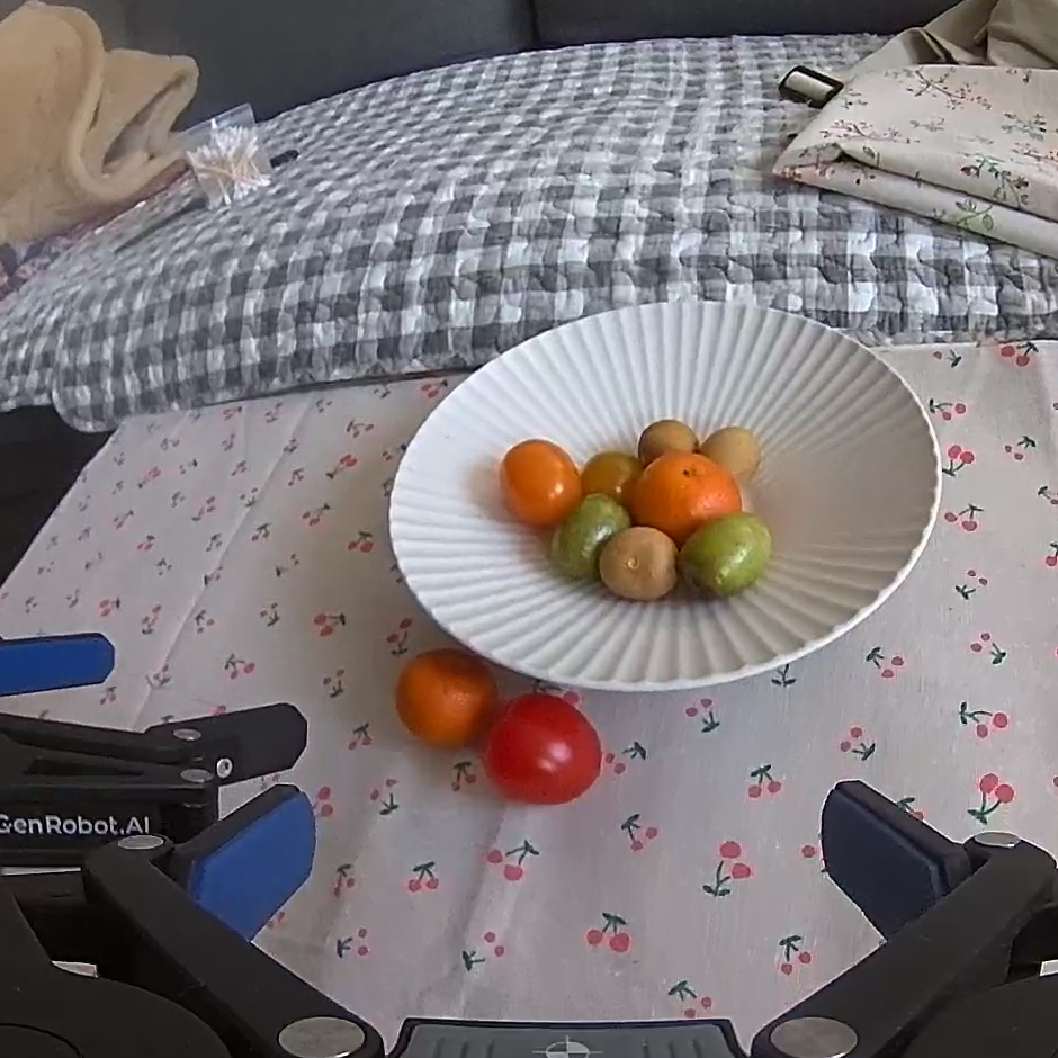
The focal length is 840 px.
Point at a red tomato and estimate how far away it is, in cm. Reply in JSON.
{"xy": [540, 755], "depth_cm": 26.7}
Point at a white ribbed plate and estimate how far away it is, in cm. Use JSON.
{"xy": [846, 486], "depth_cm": 31.3}
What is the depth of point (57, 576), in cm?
45.0
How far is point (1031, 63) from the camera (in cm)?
48.2
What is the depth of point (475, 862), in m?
0.27
